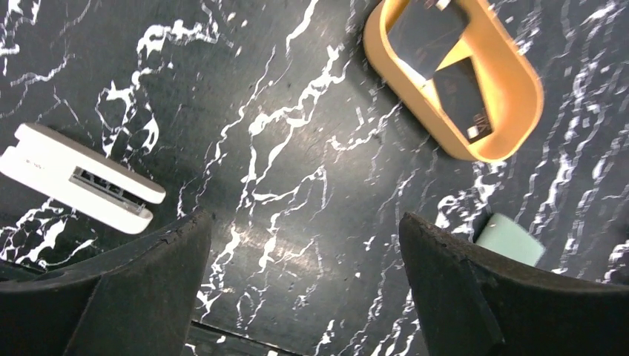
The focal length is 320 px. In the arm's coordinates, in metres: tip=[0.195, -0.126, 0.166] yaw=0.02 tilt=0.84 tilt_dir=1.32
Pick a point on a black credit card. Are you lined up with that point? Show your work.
Black credit card: at (455, 81)
Spot straight below the gripper: (259, 188)
Error right in the picture ≈ 0.197 m
Error up in the picture ≈ 0.106 m
Picture right, in the arm's axes = (cos(yaw), sin(yaw)) = (cos(0.02), sin(0.02)) = (1.000, 0.020)
Picture up, in the arm's axes = (-sin(yaw), cos(yaw)) = (-0.020, 1.000)
Move = error right × picture right + error up × picture up = 0.197 × (1.000, 0.020) + 0.106 × (-0.020, 1.000) = (0.195, 0.110) m
Target = tip + move = (0.195, -0.126) + (0.195, 0.110) = (0.390, -0.016) m
Length of the move = √(0.195² + 0.110²) = 0.224 m
Lined up (within 0.02 m)? 0.224 ≥ 0.02, so no
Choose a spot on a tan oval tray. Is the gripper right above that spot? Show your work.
Tan oval tray: at (509, 84)
Spot straight below the gripper: (259, 188)
Error right in the picture ≈ 0.254 m
Error up in the picture ≈ 0.104 m
Picture right, in the arm's axes = (cos(yaw), sin(yaw)) = (cos(0.02), sin(0.02)) = (1.000, 0.020)
Picture up, in the arm's axes = (-sin(yaw), cos(yaw)) = (-0.020, 1.000)
Move = error right × picture right + error up × picture up = 0.254 × (1.000, 0.020) + 0.104 × (-0.020, 1.000) = (0.252, 0.109) m
Target = tip + move = (0.195, -0.126) + (0.252, 0.109) = (0.447, -0.017) m
Length of the move = √(0.252² + 0.109²) = 0.275 m
Lined up (within 0.02 m)? 0.275 ≥ 0.02, so no
